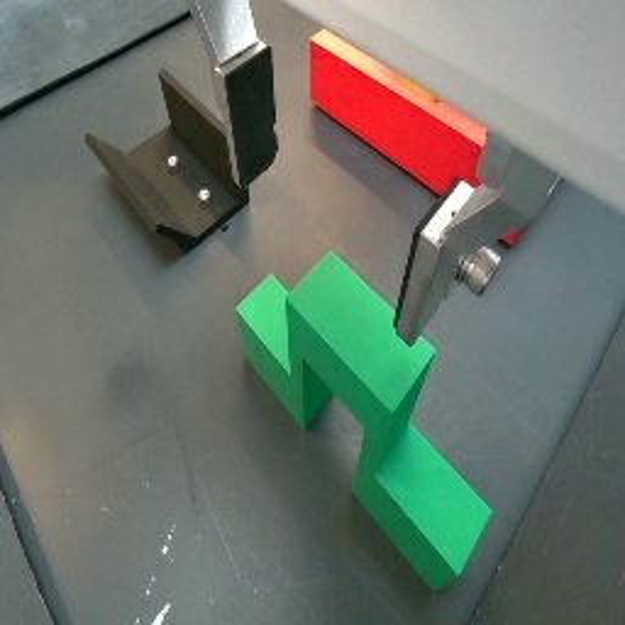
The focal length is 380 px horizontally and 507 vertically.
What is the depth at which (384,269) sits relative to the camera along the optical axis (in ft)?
1.009

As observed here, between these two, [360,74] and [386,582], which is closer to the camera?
[386,582]

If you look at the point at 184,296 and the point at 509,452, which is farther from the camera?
the point at 184,296

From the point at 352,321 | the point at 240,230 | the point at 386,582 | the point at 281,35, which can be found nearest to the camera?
the point at 352,321

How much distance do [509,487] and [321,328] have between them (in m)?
0.155

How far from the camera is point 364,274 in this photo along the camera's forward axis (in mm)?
306

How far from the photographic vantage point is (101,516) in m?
0.228

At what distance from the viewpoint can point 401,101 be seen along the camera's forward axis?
32.5 centimetres

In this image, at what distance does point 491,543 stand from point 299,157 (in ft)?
0.941

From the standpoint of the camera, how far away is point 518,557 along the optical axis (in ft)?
0.658

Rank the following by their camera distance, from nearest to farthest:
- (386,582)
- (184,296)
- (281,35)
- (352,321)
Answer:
(352,321) < (386,582) < (184,296) < (281,35)

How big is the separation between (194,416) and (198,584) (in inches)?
3.05

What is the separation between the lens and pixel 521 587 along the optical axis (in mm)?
190

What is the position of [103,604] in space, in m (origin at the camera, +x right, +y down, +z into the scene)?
(-0.111, 0.121, 0.207)

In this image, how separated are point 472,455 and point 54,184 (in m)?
0.399

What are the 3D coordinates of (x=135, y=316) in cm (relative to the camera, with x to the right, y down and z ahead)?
(-13.1, 0.2, 29.2)

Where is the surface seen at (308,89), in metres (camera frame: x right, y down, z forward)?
(0.004, -0.187, 0.423)

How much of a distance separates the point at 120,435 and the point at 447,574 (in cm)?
20.5

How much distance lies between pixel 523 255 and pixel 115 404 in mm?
325

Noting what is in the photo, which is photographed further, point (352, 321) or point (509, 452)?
point (509, 452)

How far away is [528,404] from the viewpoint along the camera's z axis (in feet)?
0.836

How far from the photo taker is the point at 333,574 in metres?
0.212

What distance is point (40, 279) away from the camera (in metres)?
0.310
